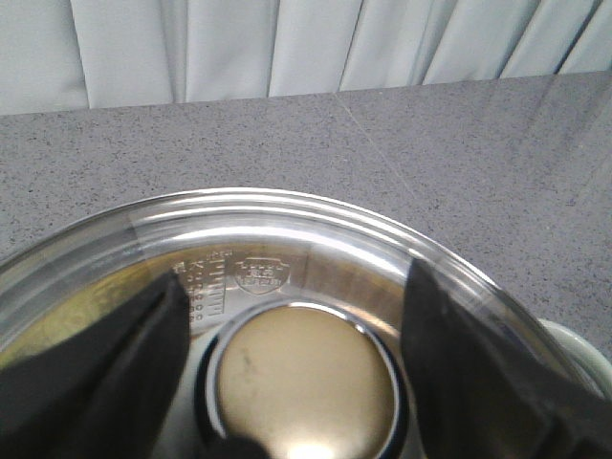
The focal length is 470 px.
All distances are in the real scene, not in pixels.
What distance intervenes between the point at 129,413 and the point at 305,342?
48 millimetres

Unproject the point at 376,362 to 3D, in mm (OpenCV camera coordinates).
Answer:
(17, 39, 118)

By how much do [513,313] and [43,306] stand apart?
176mm

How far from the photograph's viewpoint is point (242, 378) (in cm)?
11.4

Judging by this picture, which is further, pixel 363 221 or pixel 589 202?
pixel 589 202

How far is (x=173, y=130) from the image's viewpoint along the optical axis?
1.540 ft

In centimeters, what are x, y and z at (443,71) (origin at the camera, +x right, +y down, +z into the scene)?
(18.2, -18.3, 63.0)

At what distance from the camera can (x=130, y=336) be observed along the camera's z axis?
0.085m

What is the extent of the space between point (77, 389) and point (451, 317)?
0.068 meters

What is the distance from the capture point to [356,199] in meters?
0.440

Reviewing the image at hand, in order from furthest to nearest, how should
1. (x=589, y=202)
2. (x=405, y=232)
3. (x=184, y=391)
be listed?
(x=589, y=202) → (x=405, y=232) → (x=184, y=391)

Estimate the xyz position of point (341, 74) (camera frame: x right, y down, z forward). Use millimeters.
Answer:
(42, -163, 569)

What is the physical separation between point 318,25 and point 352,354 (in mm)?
452

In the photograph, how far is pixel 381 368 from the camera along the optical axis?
0.385ft

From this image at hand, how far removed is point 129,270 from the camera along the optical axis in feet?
0.650

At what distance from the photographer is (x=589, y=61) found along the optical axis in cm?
73.8

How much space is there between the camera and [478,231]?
43.4 cm

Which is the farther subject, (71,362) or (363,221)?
(363,221)

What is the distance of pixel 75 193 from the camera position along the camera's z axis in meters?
0.388

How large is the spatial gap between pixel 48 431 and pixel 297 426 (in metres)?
0.058

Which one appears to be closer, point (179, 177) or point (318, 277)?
point (318, 277)

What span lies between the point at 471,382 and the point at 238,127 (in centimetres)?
43.5

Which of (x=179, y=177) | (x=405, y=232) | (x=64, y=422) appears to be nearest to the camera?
(x=64, y=422)
